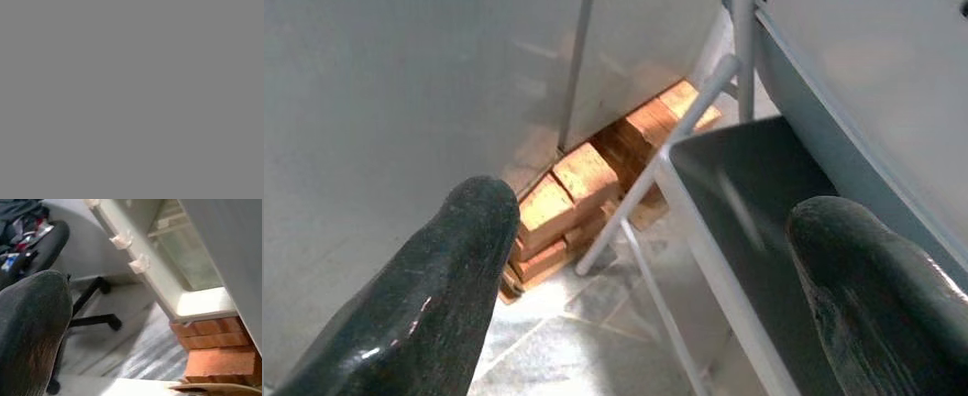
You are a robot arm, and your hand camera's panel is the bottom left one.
- By what amount is pixel (112, 393) deeper than the orange bricks at (214, 352)? Report lengths in centimeters. Round it. Write numbers in words.
- twenty-one centimetres
- In this picture, how far from the camera is pixel (127, 371)? Report lengths in centimeters. Round it. Write numbers in words.
- one hundred twenty-two centimetres
- Compute the norm of the vector from pixel (32, 287) to the orange bricks at (214, 352). Report lengths in centimeters. Round it. Write numbers in words.
- ninety-five centimetres
- Of pixel (168, 224) and pixel (136, 369), which sits deeper in the scene?
- pixel (136, 369)
- closer one? pixel (32, 287) / pixel (37, 203)
- pixel (32, 287)
